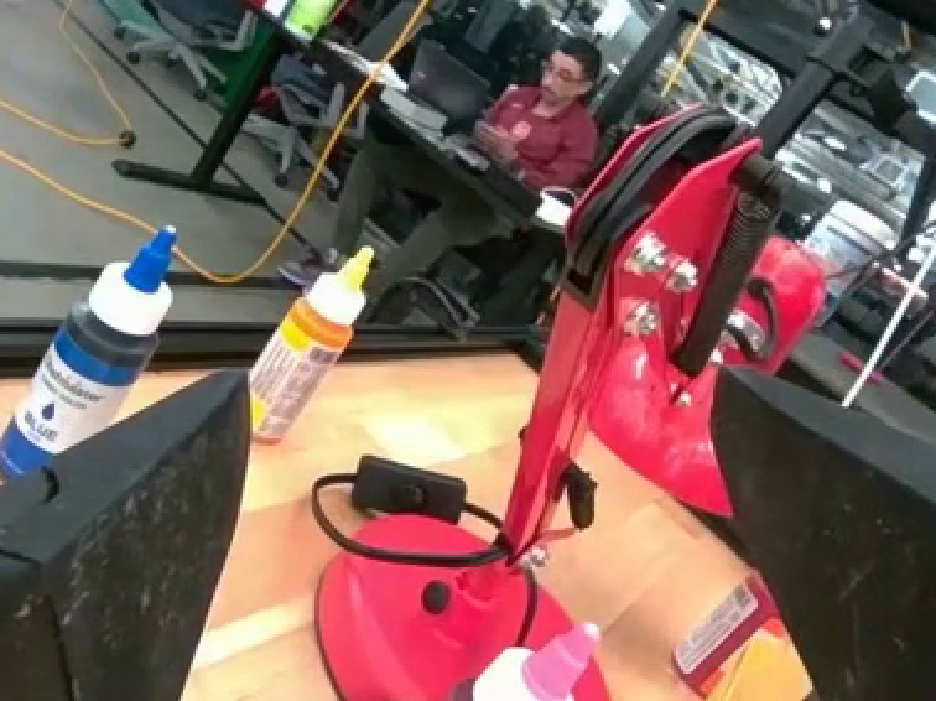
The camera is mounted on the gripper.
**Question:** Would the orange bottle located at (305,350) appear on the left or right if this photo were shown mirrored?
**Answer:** right

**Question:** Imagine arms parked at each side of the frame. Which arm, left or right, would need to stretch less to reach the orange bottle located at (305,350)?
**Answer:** left

